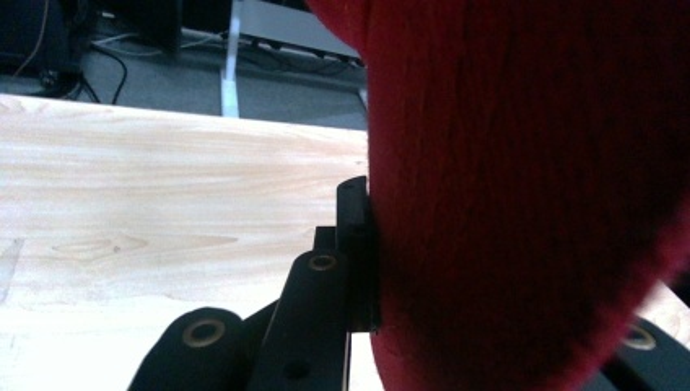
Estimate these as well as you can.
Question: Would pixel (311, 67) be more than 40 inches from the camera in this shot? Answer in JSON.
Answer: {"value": true}

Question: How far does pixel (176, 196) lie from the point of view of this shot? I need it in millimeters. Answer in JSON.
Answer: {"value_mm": 325}

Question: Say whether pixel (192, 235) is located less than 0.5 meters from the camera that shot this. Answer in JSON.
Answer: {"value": true}

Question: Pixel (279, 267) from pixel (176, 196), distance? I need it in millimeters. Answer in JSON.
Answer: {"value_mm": 118}

